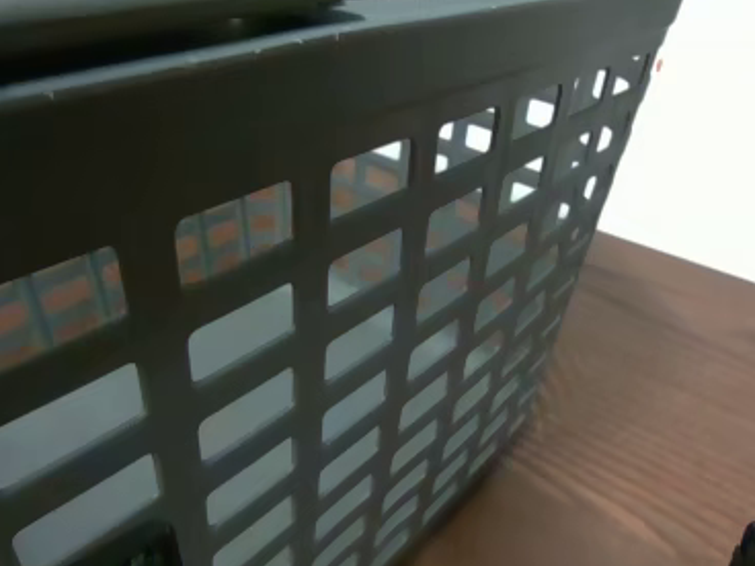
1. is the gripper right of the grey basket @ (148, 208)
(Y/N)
Y
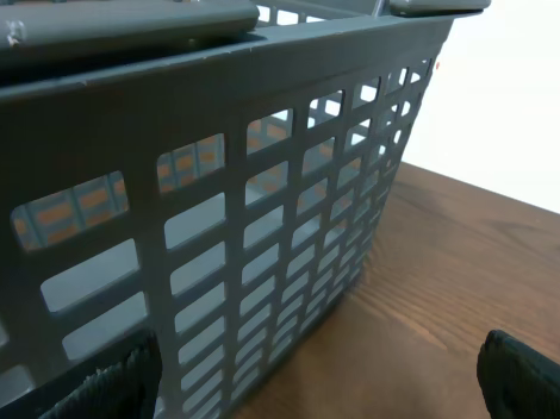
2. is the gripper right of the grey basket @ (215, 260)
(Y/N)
Y
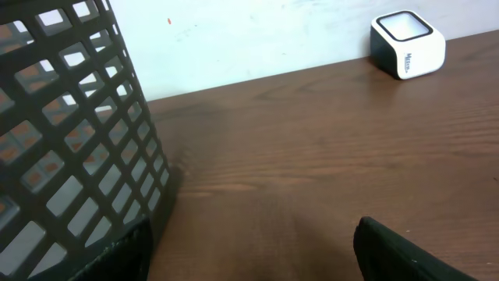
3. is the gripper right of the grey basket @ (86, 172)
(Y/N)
Y
